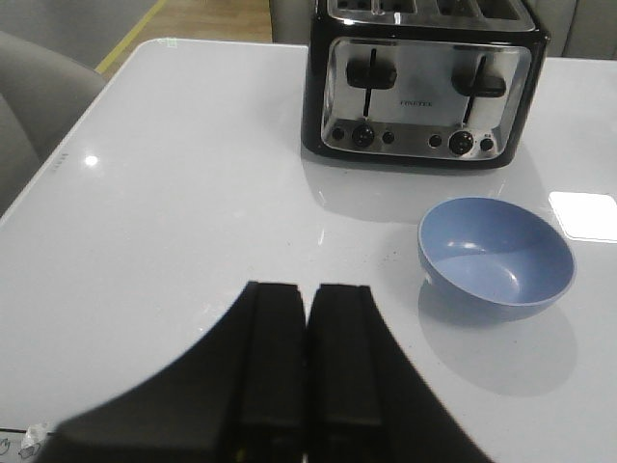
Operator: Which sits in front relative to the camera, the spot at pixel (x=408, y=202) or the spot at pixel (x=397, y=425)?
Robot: spot at pixel (x=397, y=425)
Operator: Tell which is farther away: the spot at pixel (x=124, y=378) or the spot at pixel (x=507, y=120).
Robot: spot at pixel (x=507, y=120)
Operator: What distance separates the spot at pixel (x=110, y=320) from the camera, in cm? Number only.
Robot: 42.2
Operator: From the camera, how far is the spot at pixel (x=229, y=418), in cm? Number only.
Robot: 6.7
